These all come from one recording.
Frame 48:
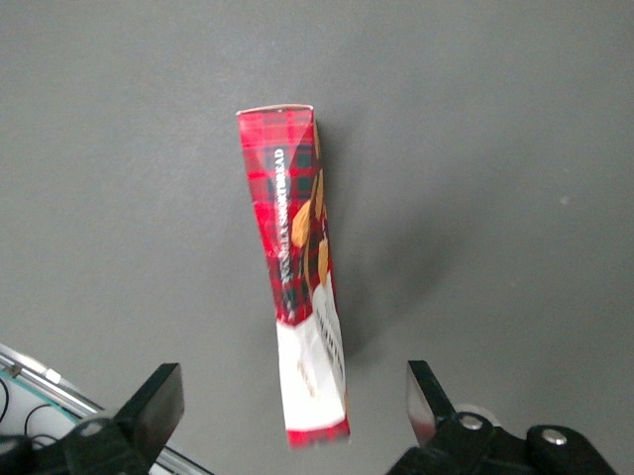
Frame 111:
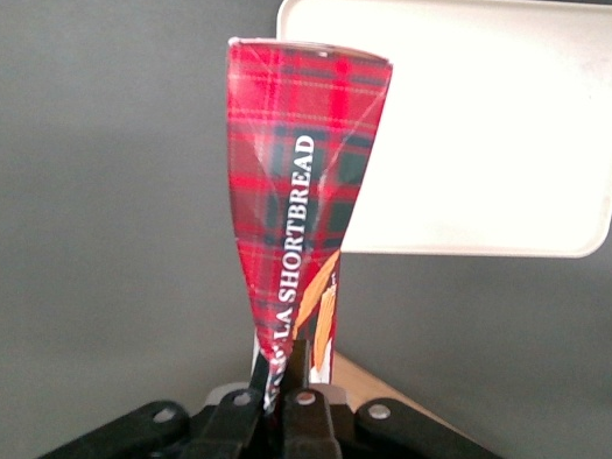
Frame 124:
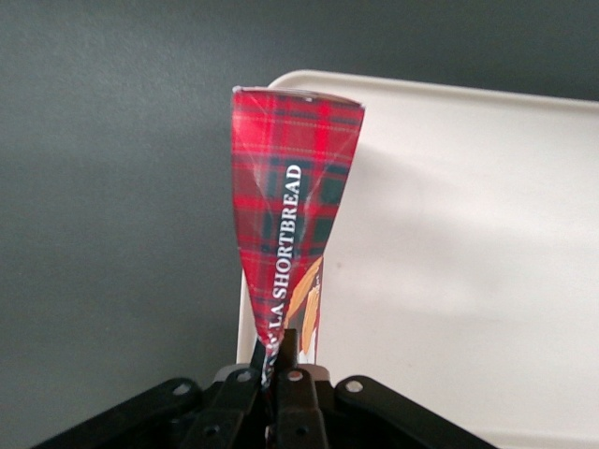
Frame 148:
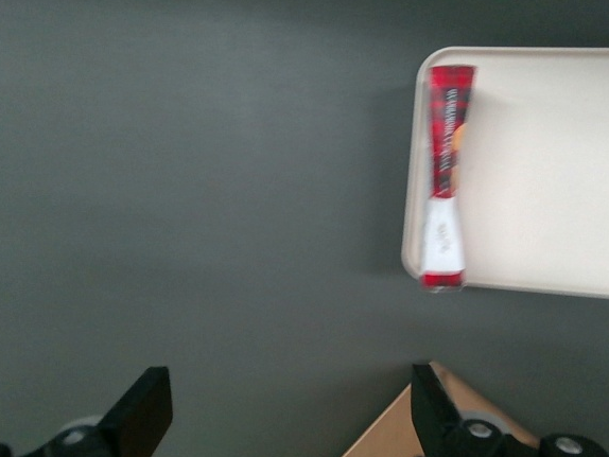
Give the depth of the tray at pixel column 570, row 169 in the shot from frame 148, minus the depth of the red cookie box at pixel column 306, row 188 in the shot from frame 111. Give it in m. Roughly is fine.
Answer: 0.34 metres
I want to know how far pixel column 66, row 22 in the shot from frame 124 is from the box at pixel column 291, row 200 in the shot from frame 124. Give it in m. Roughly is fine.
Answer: 0.23 metres
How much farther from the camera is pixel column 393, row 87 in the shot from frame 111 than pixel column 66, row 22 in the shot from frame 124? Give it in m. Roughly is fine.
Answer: 0.23 metres
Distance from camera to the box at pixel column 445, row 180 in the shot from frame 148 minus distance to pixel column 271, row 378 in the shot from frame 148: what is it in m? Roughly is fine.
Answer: -0.16 metres
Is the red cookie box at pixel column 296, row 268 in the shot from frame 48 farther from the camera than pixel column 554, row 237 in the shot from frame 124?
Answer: no
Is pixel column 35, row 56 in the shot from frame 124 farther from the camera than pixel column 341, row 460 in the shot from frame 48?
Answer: no
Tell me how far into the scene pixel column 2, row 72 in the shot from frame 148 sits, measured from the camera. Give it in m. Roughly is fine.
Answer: 0.57 metres
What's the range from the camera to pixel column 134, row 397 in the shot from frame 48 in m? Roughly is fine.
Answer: 0.12 metres
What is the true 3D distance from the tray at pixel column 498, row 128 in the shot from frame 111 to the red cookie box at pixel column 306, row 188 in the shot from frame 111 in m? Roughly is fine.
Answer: 0.43 metres
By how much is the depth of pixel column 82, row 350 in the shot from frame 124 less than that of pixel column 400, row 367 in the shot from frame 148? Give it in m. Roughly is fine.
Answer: 0.25 metres
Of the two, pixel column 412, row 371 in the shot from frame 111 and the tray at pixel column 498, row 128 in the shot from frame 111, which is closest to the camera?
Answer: the tray at pixel column 498, row 128 in the shot from frame 111
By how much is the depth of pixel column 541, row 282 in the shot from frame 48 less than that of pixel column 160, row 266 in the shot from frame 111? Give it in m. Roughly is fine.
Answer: 0.16 metres
